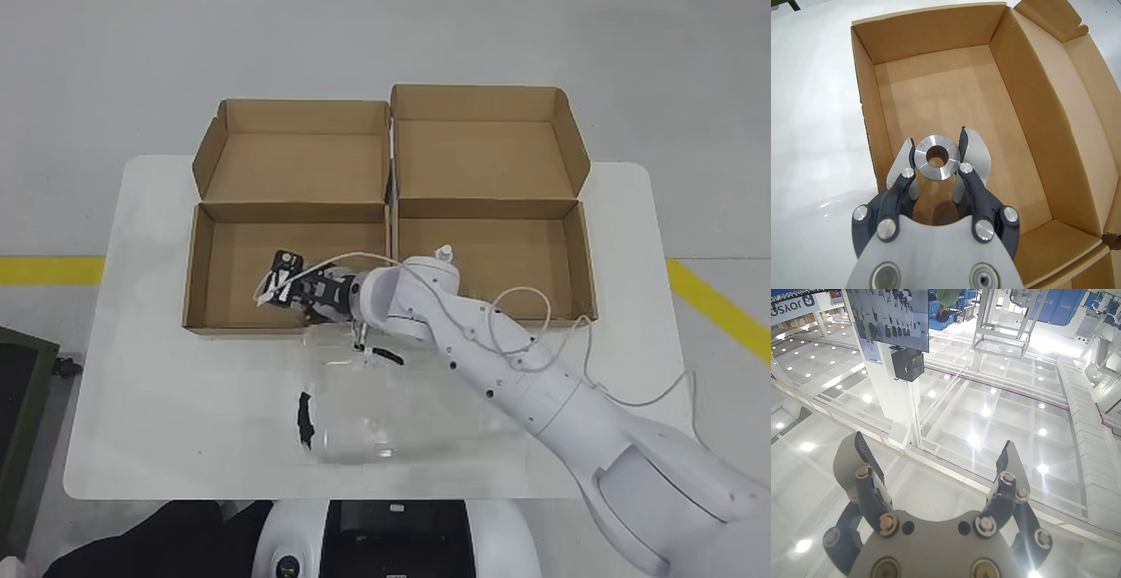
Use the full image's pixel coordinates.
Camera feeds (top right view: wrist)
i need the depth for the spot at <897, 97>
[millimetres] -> 196 millimetres
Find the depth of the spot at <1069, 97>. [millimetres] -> 160 millimetres
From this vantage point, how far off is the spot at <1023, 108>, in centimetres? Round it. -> 19 centimetres
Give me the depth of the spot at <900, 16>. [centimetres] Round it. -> 15 centimetres
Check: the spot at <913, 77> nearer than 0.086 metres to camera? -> No
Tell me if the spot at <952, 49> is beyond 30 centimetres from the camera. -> No
